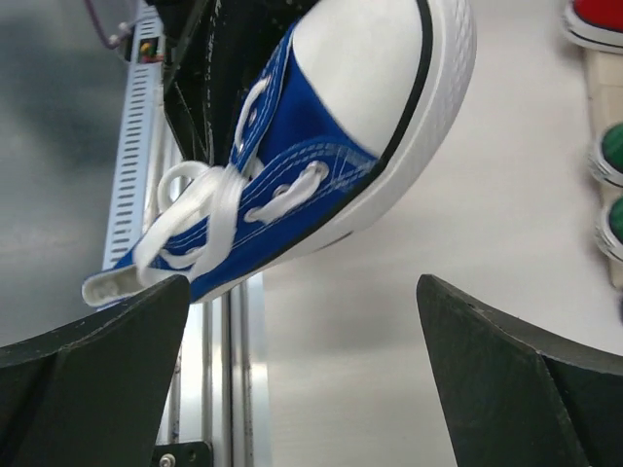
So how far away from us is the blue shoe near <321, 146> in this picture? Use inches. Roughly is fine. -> 6 inches
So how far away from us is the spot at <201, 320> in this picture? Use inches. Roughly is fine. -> 15 inches
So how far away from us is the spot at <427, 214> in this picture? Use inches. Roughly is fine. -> 16 inches
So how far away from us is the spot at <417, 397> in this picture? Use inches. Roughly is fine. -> 13 inches
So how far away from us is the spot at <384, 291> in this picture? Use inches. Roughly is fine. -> 15 inches
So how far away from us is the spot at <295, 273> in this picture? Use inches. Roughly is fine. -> 15 inches
